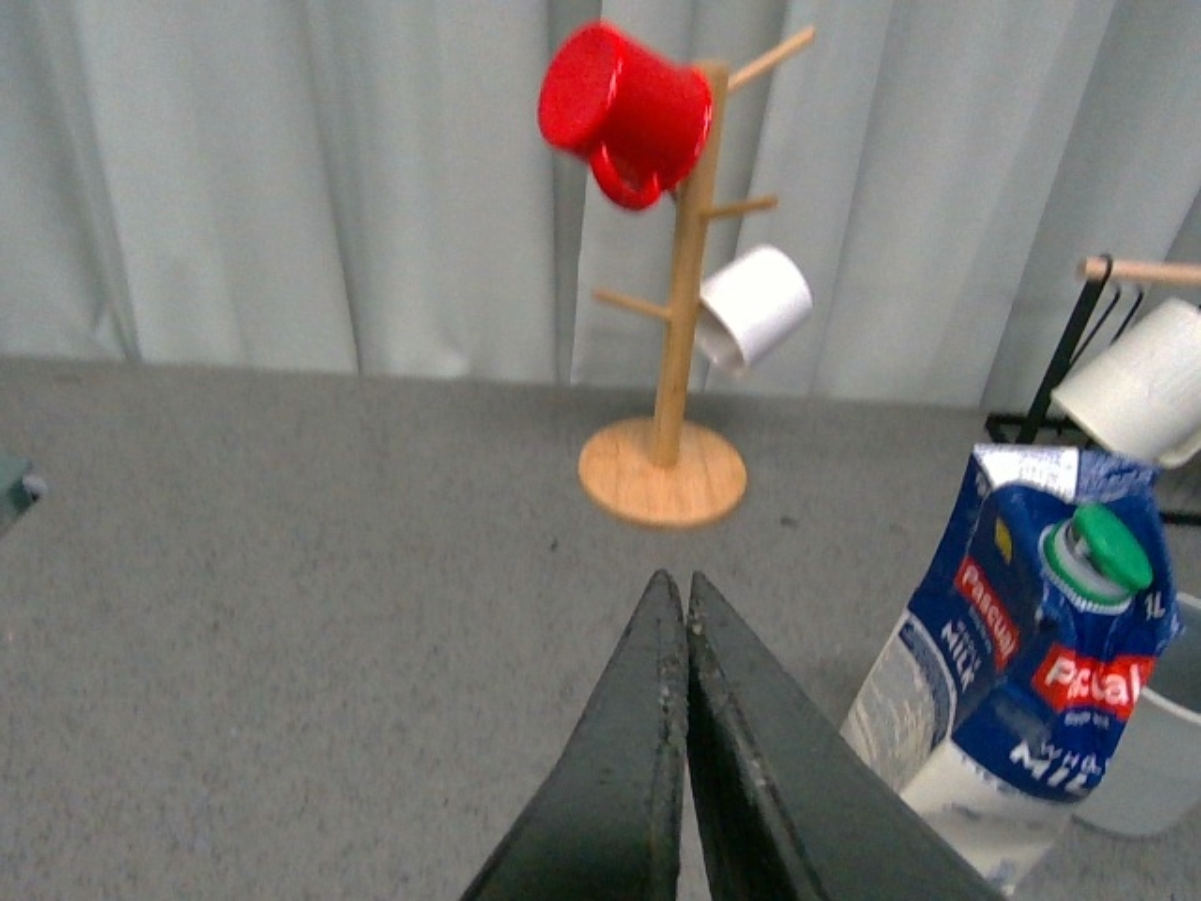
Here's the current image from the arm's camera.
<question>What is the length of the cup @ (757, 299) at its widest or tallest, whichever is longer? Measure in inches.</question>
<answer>3.5 inches</answer>
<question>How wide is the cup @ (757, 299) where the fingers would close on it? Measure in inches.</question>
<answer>2.5 inches</answer>
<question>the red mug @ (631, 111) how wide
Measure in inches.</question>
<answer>3.6 inches</answer>
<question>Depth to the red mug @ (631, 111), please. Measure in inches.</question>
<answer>14.8 inches</answer>
